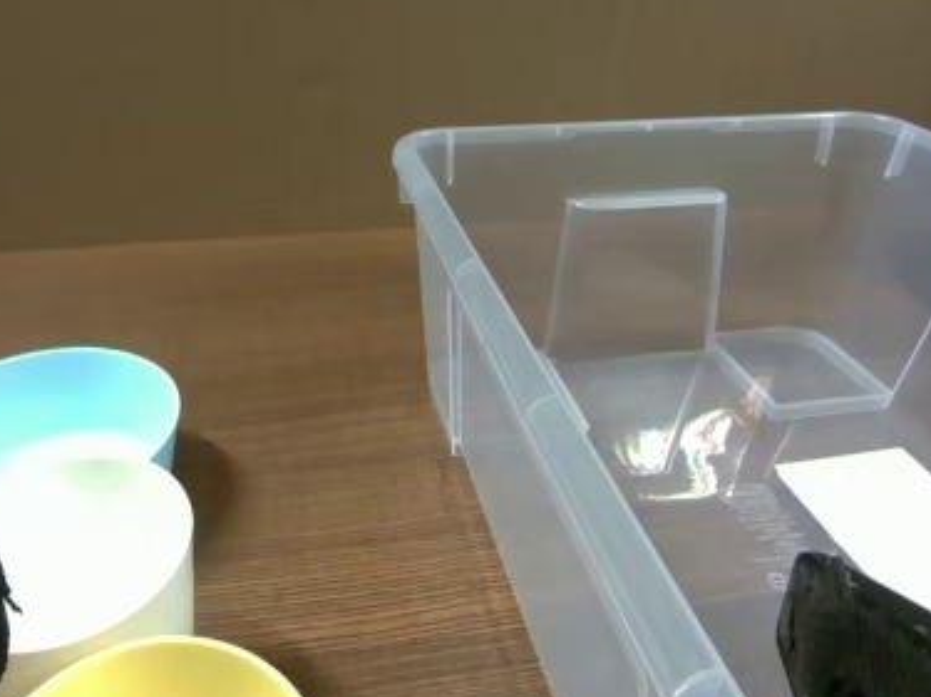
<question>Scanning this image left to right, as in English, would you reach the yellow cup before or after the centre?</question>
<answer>before</answer>
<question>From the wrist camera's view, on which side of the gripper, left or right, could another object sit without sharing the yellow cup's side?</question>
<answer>right</answer>
